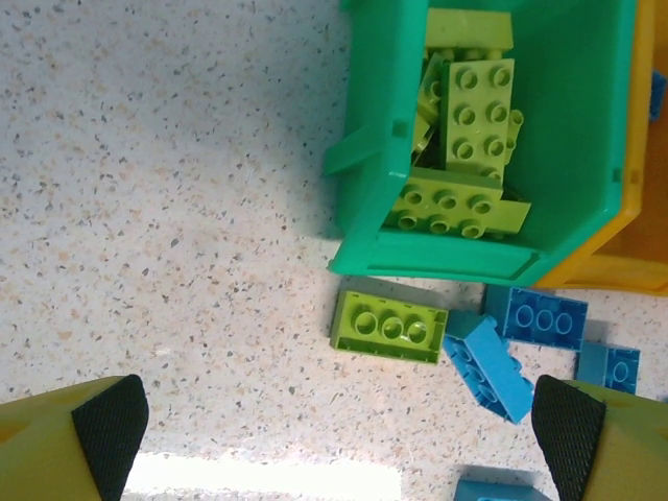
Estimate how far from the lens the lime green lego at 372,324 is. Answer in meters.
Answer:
about 0.220 m
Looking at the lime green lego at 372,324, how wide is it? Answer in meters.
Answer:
about 0.031 m
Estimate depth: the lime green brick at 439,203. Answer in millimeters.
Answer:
about 193 mm
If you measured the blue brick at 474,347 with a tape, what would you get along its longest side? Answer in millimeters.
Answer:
about 70 mm
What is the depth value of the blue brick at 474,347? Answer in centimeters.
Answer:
about 21.6 cm
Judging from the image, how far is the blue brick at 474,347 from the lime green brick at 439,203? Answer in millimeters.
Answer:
about 81 mm
